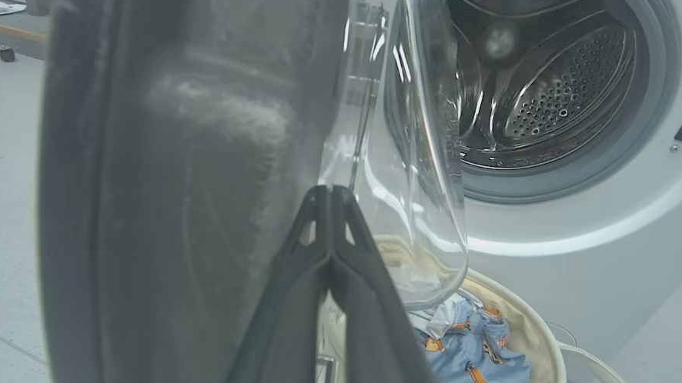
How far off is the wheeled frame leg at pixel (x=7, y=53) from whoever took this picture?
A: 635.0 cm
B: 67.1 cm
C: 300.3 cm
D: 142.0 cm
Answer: D
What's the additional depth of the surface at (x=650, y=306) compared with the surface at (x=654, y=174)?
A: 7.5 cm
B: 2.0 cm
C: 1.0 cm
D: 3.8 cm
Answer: A
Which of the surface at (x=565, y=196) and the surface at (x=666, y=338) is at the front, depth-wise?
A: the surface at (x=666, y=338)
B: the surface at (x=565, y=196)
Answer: B
